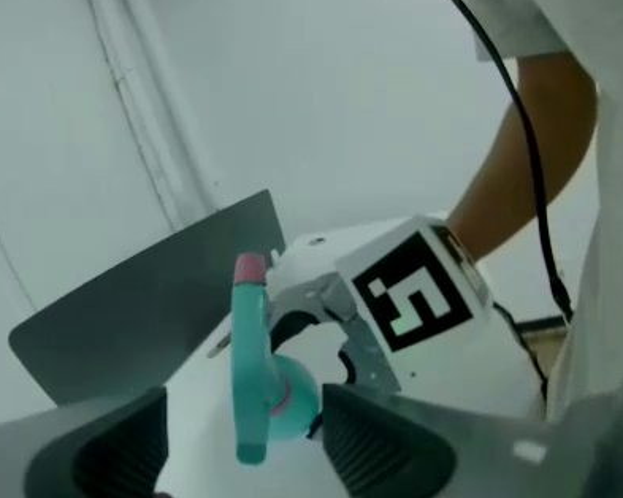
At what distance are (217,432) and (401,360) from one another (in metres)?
0.286

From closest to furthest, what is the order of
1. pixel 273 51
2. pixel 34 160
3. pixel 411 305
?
1. pixel 411 305
2. pixel 34 160
3. pixel 273 51

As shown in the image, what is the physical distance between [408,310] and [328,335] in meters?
0.313

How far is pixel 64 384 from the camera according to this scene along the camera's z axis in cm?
17.5

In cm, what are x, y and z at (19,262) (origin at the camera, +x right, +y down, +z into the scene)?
(-58.6, 1.4, 25.8)

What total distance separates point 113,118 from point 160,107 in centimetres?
23.3

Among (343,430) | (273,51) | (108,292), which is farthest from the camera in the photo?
(273,51)

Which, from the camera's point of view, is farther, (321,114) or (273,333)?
(321,114)

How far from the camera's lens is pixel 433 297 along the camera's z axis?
12.3cm

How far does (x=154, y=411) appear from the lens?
5.6cm

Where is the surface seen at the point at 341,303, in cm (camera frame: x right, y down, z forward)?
(2.2, 3.9, 17.3)

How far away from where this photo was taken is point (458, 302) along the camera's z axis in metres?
0.115

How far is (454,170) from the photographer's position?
0.783 m

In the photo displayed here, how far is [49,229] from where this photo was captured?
0.334 metres

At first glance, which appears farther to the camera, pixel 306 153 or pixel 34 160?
pixel 306 153

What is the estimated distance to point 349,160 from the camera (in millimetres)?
826

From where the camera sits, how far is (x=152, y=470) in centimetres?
4.9

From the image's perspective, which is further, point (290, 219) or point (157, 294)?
point (290, 219)

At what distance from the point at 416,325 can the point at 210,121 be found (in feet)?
3.169

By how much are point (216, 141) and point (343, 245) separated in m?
0.609

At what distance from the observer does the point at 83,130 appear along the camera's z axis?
435 millimetres

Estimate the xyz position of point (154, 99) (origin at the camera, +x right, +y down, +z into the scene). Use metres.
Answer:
(-0.547, -0.592, 0.699)

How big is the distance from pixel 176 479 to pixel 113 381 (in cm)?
17.6
